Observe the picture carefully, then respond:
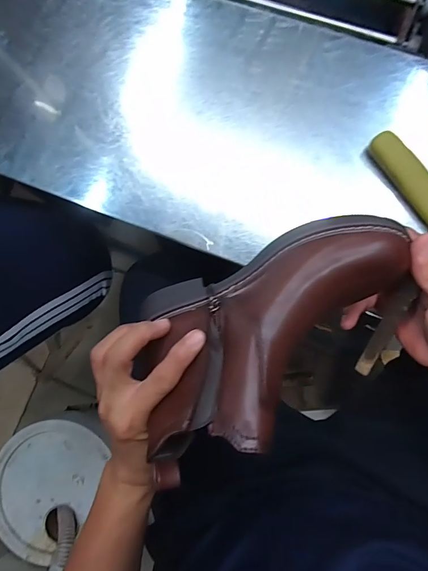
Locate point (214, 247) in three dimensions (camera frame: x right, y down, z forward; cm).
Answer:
(0.0, -4.3, 41.3)

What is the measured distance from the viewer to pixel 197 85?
45.0cm

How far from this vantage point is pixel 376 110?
1.377 feet

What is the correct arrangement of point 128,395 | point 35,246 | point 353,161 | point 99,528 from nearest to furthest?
point 128,395 → point 99,528 → point 353,161 → point 35,246

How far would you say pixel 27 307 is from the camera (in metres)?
0.497

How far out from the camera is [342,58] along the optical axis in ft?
1.398

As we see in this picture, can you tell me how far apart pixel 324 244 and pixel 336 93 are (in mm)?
244

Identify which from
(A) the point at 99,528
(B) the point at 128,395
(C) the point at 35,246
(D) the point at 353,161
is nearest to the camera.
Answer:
(B) the point at 128,395

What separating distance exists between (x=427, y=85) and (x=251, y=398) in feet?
1.319

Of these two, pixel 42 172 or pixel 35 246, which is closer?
pixel 42 172

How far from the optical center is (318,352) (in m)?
1.051

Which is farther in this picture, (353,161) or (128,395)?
(353,161)

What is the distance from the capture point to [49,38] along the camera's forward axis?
1.546 feet

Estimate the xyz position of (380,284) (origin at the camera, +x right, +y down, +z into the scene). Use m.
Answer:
(0.138, -0.001, 0.302)

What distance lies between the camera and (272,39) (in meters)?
0.436

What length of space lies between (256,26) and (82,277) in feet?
1.469

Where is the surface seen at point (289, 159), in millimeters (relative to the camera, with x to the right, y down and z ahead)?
(89, -148, 431)

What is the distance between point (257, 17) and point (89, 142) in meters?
0.252

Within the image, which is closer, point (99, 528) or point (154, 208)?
point (99, 528)

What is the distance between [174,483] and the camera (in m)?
0.260

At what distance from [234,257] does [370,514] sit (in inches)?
11.58

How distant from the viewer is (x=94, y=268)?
25.68 inches

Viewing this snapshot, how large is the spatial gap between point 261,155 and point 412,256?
0.739 feet
